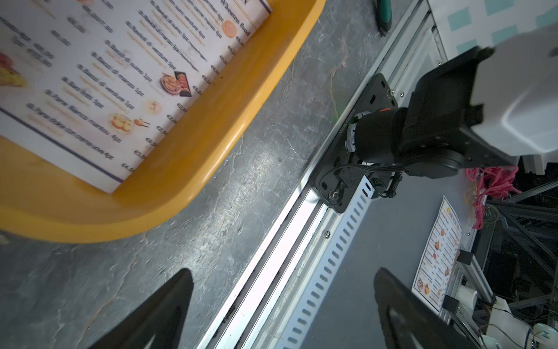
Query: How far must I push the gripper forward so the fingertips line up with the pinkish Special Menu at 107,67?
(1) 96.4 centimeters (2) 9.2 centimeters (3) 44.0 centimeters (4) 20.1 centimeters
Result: 2
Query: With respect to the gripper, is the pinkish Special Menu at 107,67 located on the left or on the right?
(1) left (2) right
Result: 1
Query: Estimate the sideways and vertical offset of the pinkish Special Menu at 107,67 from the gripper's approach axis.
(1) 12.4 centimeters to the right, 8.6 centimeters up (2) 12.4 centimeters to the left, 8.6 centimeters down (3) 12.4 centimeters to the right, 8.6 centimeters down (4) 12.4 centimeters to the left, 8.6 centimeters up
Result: 4
